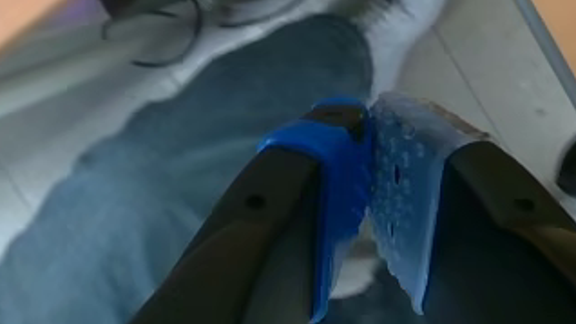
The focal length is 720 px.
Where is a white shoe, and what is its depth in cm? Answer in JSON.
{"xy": [397, 19], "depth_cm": 107.7}
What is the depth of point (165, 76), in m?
1.279
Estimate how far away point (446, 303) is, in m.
0.104
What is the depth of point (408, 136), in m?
0.115
